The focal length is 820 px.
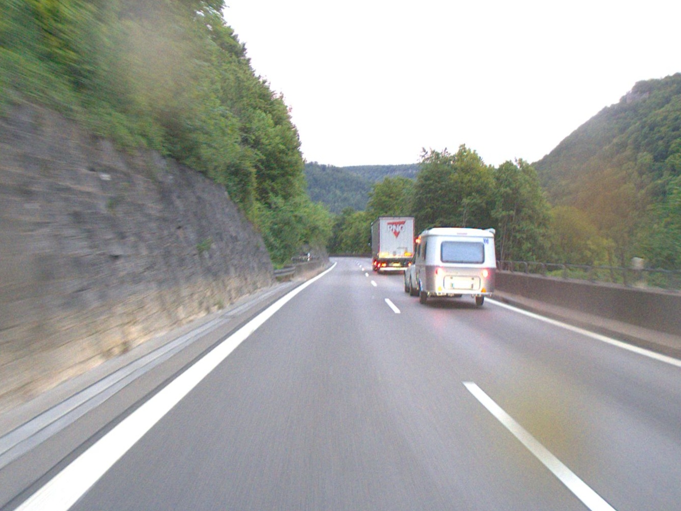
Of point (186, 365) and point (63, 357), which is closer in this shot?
point (63, 357)

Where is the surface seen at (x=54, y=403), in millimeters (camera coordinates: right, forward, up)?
(-2854, 8154, -1408)

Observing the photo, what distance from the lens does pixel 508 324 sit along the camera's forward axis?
18257 millimetres

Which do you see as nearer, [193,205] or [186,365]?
[186,365]

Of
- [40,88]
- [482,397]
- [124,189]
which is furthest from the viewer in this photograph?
[124,189]

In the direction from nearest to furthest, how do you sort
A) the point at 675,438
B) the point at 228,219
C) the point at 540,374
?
the point at 675,438, the point at 540,374, the point at 228,219

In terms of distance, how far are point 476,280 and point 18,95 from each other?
14.4 metres

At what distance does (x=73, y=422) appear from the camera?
23.6 ft

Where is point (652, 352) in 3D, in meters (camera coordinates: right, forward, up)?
(5.14, 13.62, -1.51)

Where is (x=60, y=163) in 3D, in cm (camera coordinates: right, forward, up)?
(-412, 1200, 128)

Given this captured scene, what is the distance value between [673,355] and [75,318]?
911cm

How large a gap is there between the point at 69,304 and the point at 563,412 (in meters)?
6.11

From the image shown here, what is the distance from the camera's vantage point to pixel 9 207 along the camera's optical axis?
9.40 metres

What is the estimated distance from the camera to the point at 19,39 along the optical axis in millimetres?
12077

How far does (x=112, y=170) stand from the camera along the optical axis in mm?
15019

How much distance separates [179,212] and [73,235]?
8.83 m

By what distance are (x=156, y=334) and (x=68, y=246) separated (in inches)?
125

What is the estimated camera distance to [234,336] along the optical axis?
1443cm

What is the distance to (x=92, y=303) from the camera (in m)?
11.2

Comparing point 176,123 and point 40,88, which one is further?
point 176,123

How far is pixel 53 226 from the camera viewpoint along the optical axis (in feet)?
35.4

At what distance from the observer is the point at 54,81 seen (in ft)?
42.3

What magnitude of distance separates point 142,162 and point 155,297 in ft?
14.1
